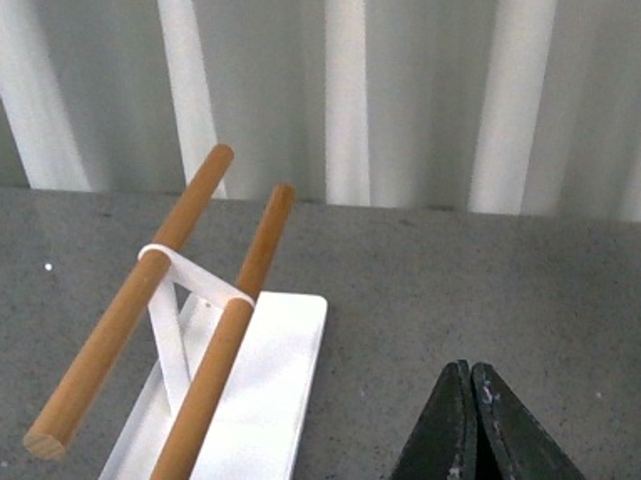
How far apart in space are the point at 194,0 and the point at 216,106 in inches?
3.76

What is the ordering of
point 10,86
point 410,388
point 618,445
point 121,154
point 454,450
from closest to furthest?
1. point 454,450
2. point 618,445
3. point 410,388
4. point 10,86
5. point 121,154

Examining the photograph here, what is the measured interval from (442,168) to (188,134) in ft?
0.823

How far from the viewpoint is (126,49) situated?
25.77 inches

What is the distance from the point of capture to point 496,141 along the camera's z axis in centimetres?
61.7

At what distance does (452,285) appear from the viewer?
0.560 m

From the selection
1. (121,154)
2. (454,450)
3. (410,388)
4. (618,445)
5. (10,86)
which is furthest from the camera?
(121,154)

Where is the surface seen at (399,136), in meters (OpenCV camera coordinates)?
(0.076, -0.098, 0.632)

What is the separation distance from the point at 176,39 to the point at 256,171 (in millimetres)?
151

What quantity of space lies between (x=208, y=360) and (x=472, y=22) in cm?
40.6

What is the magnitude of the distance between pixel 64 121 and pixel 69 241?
11.7cm

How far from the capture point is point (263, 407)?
1.464 feet

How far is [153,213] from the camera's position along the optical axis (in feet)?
2.200

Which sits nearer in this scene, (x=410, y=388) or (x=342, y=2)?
(x=410, y=388)

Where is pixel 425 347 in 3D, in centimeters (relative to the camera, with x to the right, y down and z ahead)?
(8.0, 8.1, 49.6)

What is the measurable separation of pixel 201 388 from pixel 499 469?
0.249 metres

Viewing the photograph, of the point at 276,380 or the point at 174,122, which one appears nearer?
the point at 276,380

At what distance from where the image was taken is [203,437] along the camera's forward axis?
291 millimetres

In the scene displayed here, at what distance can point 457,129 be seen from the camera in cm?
64.6

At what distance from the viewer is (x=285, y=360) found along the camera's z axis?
0.481 meters

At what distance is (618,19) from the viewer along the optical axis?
555 millimetres

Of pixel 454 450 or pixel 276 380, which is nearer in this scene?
pixel 454 450

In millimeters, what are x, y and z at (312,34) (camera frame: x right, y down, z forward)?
(-6, -186, 611)
